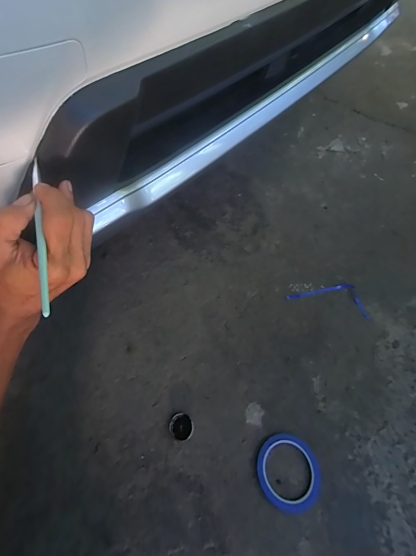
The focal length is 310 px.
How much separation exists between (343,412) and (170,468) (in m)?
0.33

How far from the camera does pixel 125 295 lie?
2.318 feet

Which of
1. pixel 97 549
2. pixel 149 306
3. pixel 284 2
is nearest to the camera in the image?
pixel 284 2

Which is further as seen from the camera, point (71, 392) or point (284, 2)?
point (71, 392)

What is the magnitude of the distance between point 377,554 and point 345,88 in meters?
1.30

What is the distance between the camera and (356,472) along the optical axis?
0.59 meters

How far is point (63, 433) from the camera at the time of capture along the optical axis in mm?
588

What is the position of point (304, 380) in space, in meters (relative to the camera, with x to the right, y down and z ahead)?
(0.183, 0.184, 0.651)

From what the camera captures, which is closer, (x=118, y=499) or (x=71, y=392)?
(x=118, y=499)

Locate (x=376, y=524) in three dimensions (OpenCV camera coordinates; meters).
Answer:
(0.255, 0.365, 0.564)

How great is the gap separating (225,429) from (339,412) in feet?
0.70

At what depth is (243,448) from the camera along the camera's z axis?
597 mm

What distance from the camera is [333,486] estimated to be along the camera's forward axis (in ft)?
1.89

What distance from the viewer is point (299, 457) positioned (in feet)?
1.96

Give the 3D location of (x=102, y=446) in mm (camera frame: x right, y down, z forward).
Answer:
(-185, 281, 585)

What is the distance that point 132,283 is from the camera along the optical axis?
0.72 metres

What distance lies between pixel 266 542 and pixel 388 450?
253 millimetres

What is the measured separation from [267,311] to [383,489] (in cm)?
33.3

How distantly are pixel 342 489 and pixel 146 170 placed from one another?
0.59 m

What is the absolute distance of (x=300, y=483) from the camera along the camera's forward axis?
0.58 metres

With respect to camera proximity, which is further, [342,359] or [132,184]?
[342,359]

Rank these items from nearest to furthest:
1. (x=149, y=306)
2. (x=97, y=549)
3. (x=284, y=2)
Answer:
(x=284, y=2) < (x=97, y=549) < (x=149, y=306)

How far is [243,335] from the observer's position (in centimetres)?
68.9
